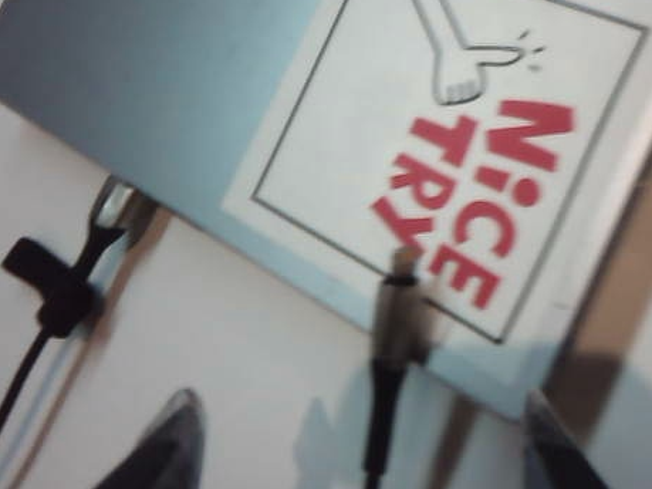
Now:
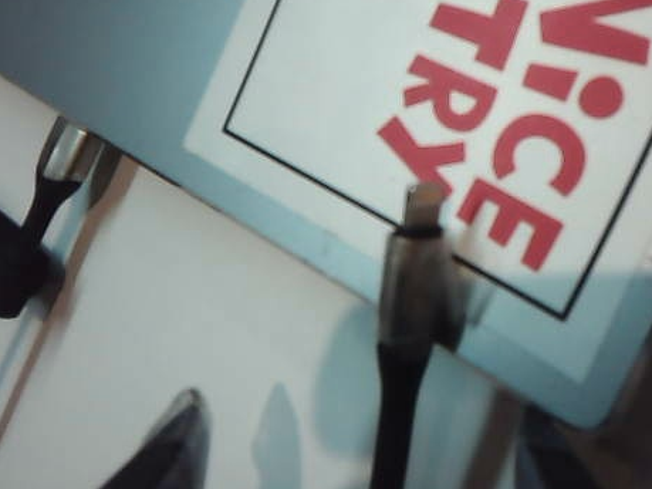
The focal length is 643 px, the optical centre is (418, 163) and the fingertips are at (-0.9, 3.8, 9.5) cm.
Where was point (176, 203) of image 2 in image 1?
[207, 251]
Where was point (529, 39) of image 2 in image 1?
[478, 148]
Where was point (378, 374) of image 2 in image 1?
[371, 382]
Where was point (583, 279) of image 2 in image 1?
[514, 316]
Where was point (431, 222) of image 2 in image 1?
[409, 274]
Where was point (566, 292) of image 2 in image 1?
[502, 325]
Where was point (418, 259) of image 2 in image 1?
[400, 300]
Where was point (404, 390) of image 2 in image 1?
[389, 392]
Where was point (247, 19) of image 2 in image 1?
[273, 116]
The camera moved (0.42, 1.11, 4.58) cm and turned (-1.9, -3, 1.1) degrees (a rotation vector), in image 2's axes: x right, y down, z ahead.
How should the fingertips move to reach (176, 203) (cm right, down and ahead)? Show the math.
In image 1: (207, 251)
Lens distortion: small
With the camera's turn undone = (207, 251) rotated by (1.9, 3, -1.1) degrees = (246, 232)
Disparity in x = 246 - 176 = 70 px
Pixels from centre = 246 - 418 = -172 px
Depth = (focal length × move right - pixels from centre × move ahead) / disparity = (643 × 0.42 - (-172) × 4.58) / 70 = (270.06 - (-787.76)) / 70 = 1057.82 / 70 = 15.1 cm
Right of the camera = (x - centre x) × depth / focal length = (176 - 418) × 15.1 / 643 = -5.7 cm
Down from the camera = (y - centre y) × depth / focal length = (203 - 163) × 15.1 / 643 = 0.9 cm
Offset = (right, down, depth) - fingertips = (-5.7, 0.9, 15.1) - (-0.9, 3.8, 9.5) = (-4.8, -2.9, 5.6) cm
Between the fingers? no
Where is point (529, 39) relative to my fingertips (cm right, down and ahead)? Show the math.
In image 1: (478, 148)
Lens distortion: small
With the camera's turn undone = (478, 148) rotated by (1.9, 3, -1.1) degrees = (512, 125)
Disparity in y = 125 - 39 = 86 px
Pixels from centre = 125 - 163 = -38 px
Depth = (focal length × move down - pixels from centre × move ahead) / disparity = (643 × 1.11 - (-38) × 4.58) / 86 = (713.73 - (-174.04)) / 86 = 887.77 / 86 = 10.3 cm
Right of the camera = (x - centre x) × depth / focal length = (529 - 418) × 10.3 / 643 = 1.8 cm
Down from the camera = (y - centre y) × depth / focal length = (39 - 163) × 10.3 / 643 = -2.0 cm
Offset = (right, down, depth) - fingertips = (1.8, -2.0, 10.3) - (-0.9, 3.8, 9.5) = (2.7, -5.8, 0.8) cm
Between the fingers? no
